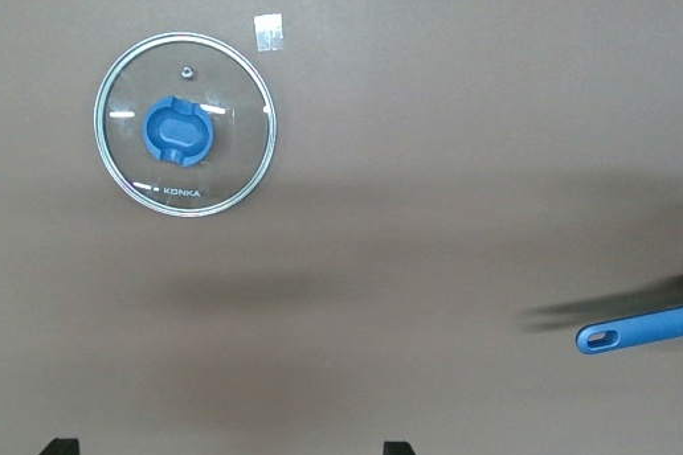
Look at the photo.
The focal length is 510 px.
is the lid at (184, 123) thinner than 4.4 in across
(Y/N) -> N.
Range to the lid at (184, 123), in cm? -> 45.1 cm.
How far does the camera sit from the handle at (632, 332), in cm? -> 47.6 cm.
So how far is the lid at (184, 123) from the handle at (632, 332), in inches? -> 17.9 in.
